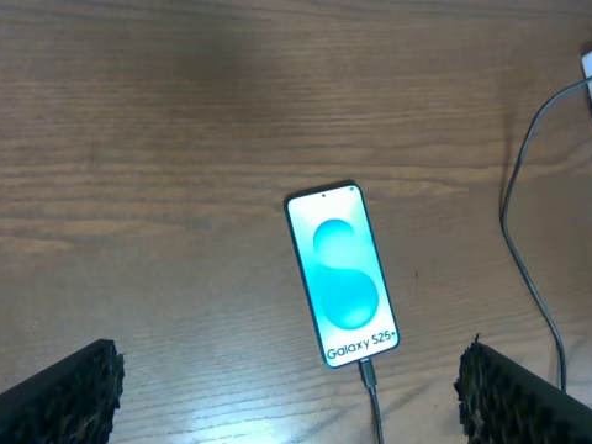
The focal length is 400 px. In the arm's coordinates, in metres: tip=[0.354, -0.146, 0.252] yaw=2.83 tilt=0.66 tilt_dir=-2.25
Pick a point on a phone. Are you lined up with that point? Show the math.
Phone: pixel (355, 324)
Going straight down, the gripper lands at: (211, 305)
Offset right in the image: about 0.129 m
Offset up in the image: about -0.017 m
Image right, in the arm's axes = (cos(yaw), sin(yaw)) = (cos(2.83), sin(2.83)) = (-0.952, 0.307)
Image up, in the arm's axes = (-sin(yaw), cos(yaw)) = (-0.307, -0.952)
Move = offset right * image right + offset up * image up = 0.129 * (-0.952, 0.307) + (-0.017) * (-0.307, -0.952) = (-0.118, 0.056) m
Goal = tip + move = (0.354, -0.146) + (-0.118, 0.056) = (0.236, -0.090) m
Length of the move = sqrt((-0.118)^2 + 0.056^2) = 0.131 m
Lined up (within 0.02 m)? 0.131 >= 0.02, so no
